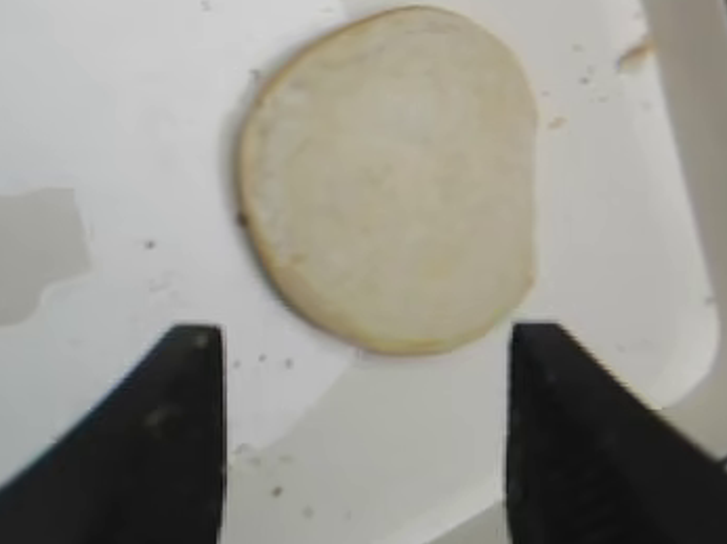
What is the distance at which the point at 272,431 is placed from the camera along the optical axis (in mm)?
264

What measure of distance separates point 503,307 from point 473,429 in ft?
0.125

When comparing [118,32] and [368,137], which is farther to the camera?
[368,137]

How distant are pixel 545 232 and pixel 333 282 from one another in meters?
0.074

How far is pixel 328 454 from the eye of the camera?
0.272 metres

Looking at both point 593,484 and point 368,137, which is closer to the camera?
point 593,484

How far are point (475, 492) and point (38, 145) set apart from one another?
15.2cm

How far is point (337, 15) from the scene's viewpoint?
259 millimetres

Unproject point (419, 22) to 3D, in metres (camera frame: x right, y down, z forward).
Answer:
(0.014, -0.064, 0.259)

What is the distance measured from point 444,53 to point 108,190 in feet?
0.301

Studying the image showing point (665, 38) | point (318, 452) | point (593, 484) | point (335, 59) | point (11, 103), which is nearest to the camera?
point (593, 484)

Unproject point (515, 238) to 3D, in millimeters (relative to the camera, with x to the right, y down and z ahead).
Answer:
(41, -9, 278)

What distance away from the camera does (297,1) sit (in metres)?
0.253

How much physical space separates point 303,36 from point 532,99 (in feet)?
0.215

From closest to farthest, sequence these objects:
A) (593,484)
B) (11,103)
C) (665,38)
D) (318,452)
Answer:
(593,484), (11,103), (318,452), (665,38)

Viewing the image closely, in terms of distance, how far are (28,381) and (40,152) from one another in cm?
5.1

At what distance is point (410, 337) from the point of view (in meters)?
0.265

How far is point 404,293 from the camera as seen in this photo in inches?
10.35

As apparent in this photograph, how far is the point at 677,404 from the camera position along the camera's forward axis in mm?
326

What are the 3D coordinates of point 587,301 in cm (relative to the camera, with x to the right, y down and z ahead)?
(6.6, 0.8, 30.6)

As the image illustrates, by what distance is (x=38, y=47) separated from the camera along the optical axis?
0.740 feet

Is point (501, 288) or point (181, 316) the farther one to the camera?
point (501, 288)

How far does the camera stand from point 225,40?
0.245 m
